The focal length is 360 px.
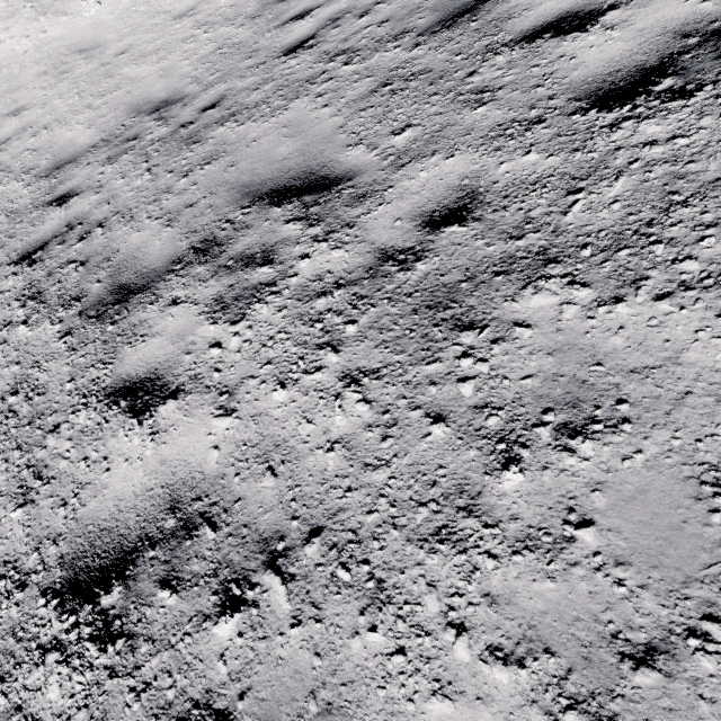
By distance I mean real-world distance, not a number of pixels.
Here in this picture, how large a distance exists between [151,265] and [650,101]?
12.2 ft

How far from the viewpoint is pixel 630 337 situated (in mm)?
1493

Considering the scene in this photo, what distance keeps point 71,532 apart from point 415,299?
2.35 metres

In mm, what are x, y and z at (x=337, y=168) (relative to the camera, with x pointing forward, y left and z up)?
(2885, 185, 1537)

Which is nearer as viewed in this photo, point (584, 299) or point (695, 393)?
point (695, 393)

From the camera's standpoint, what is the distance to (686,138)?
189cm

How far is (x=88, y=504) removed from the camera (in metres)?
2.10

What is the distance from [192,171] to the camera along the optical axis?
12.4 feet

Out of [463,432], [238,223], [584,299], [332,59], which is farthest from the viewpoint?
[332,59]

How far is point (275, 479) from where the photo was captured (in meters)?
1.77

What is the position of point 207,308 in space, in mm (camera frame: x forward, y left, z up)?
(2590, 1097, 376)

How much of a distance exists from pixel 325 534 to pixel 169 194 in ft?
12.3

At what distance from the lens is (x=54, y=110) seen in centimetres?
630

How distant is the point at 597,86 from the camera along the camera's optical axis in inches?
91.6

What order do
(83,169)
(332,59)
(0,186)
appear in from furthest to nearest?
(0,186)
(83,169)
(332,59)

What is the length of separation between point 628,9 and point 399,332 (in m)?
2.97

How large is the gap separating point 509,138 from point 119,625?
3493 millimetres

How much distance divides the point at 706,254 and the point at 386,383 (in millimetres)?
1496

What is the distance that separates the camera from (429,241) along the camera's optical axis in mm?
2174

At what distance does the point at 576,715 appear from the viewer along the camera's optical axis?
103 centimetres

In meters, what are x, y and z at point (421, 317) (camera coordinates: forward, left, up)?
(1.94, -0.33, 0.23)

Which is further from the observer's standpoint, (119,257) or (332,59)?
(332,59)

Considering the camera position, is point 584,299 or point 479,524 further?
point 584,299
